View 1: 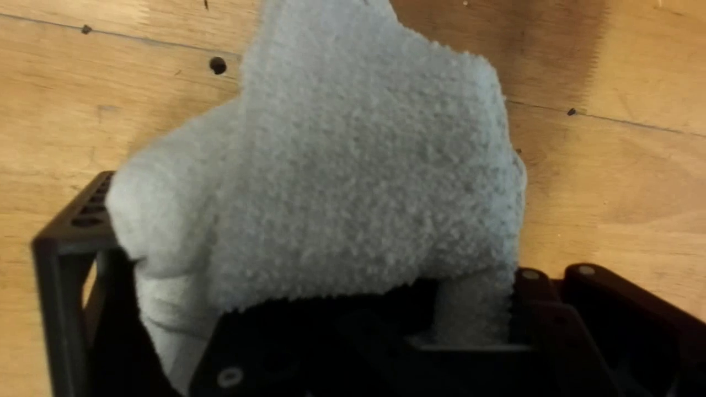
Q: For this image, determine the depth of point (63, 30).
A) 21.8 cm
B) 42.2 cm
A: A) 21.8 cm
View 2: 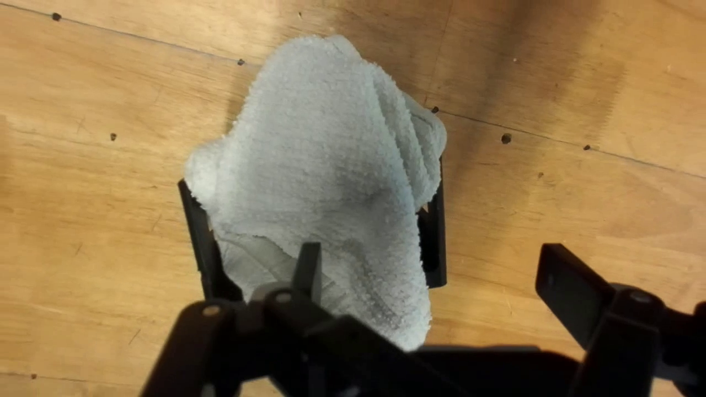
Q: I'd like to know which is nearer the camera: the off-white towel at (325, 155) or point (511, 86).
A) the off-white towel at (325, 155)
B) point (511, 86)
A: A) the off-white towel at (325, 155)
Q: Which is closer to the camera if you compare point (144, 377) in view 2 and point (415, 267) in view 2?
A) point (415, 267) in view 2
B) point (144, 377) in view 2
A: A) point (415, 267) in view 2
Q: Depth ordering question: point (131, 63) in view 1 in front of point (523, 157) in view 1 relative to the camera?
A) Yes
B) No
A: A) Yes
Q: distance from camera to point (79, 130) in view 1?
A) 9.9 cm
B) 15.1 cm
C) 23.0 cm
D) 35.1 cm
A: C) 23.0 cm
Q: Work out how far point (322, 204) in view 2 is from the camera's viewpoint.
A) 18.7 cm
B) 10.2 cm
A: A) 18.7 cm
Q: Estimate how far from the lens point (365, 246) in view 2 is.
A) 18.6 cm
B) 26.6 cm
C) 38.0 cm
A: A) 18.6 cm
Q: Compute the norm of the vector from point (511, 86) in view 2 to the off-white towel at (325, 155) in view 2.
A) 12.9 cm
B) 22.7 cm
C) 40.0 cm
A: B) 22.7 cm
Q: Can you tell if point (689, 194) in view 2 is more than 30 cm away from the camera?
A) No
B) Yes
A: B) Yes
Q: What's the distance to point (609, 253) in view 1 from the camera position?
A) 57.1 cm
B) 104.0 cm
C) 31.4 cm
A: C) 31.4 cm
